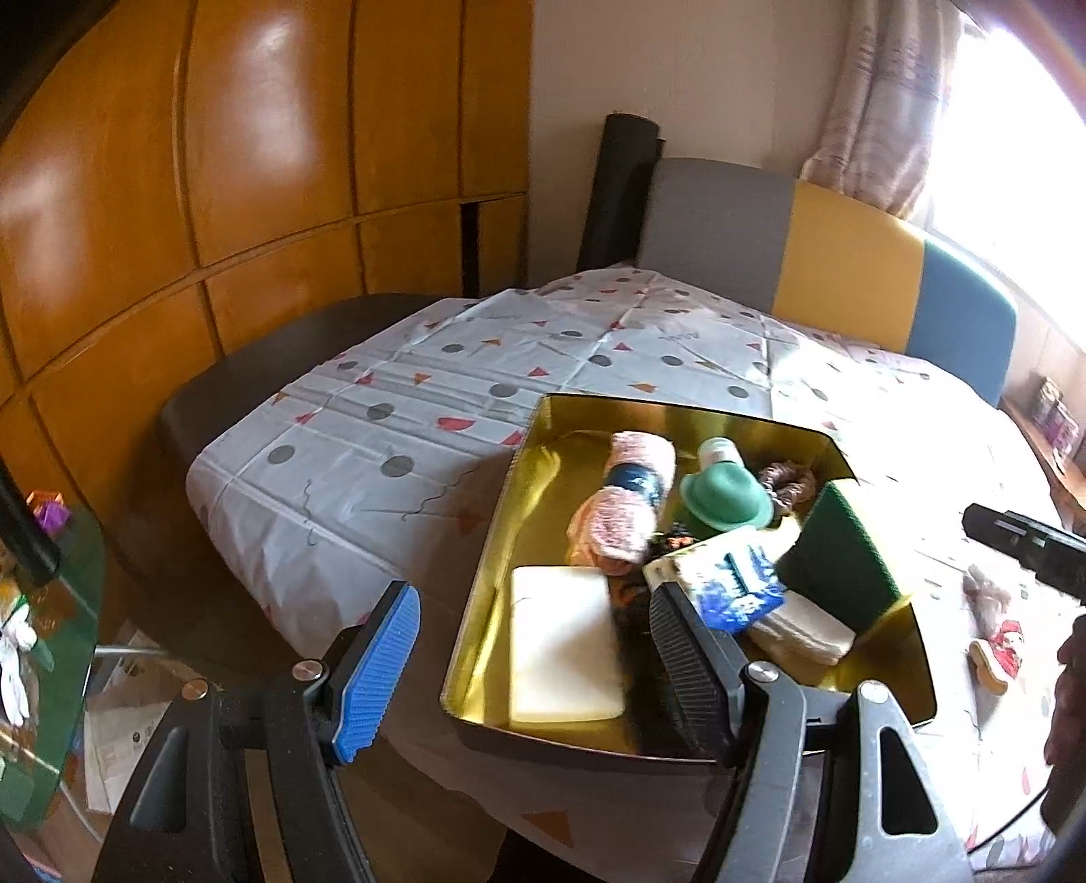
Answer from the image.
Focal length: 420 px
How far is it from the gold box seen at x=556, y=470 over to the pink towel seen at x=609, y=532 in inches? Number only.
4.4
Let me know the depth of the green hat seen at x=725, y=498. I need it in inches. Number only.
10.9
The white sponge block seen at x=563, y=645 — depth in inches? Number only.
8.3
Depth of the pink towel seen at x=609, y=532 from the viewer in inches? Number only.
10.1
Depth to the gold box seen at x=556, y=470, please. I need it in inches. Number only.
14.0
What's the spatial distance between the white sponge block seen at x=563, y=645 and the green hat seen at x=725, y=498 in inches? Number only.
6.2
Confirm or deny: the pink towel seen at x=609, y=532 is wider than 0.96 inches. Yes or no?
yes
